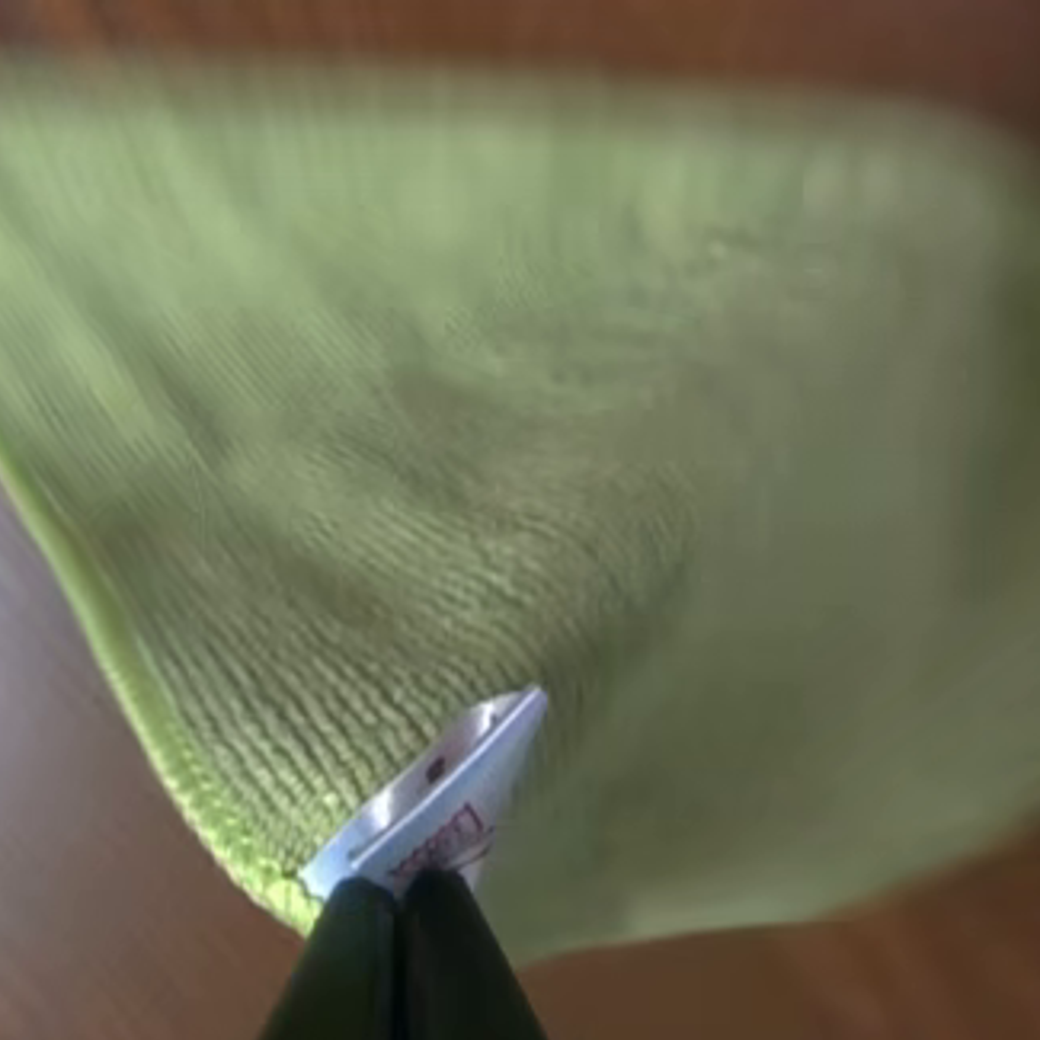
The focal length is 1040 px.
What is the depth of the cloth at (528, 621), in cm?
25.1
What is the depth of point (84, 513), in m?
0.241
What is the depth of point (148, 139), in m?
0.233
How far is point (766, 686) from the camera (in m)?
0.257
